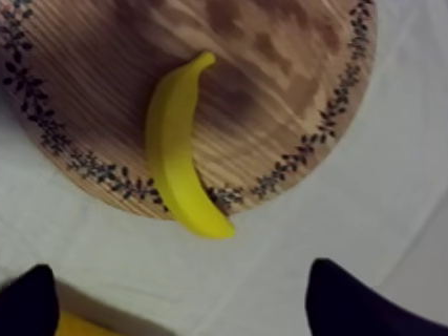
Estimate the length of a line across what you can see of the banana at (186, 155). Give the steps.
Actual size ≈ 12.0 cm
Edge pixels: (176, 69), (195, 232)
Apparent size = sqrt((195 - 176)^2 + (232 - 69)^2) = 164 px
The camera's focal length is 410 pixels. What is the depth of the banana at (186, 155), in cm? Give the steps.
Distance from the camera = focal length * actual size / apparent size = 410 * 12.0 / 164 = 30.0 cm
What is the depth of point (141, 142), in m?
0.30
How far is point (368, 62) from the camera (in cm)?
32.0
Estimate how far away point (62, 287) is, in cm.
34.2
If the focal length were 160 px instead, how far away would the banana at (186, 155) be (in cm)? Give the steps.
Distance from the camera = focal length * actual size / apparent size = 160 * 12.0 / 164 = 11.7 cm
